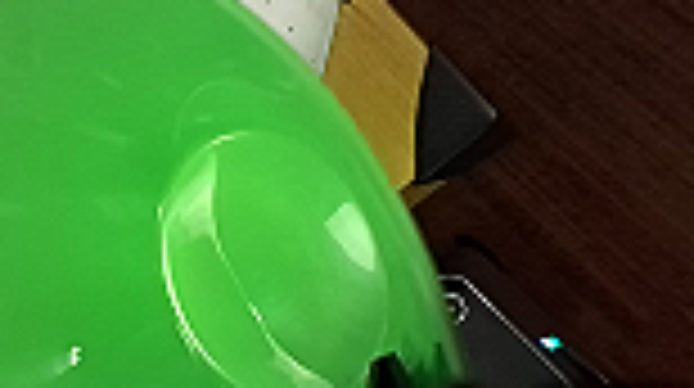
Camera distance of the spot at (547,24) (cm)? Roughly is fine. It's 84 centimetres away.
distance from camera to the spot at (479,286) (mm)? Looks like 722 millimetres.
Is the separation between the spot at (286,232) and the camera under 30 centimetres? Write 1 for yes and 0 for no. 1
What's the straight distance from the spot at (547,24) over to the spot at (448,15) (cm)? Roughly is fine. It's about 21 centimetres.
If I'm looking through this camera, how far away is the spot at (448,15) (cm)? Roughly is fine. I'd estimate 92 centimetres.
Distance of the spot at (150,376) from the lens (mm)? The spot at (150,376) sits about 173 millimetres away.
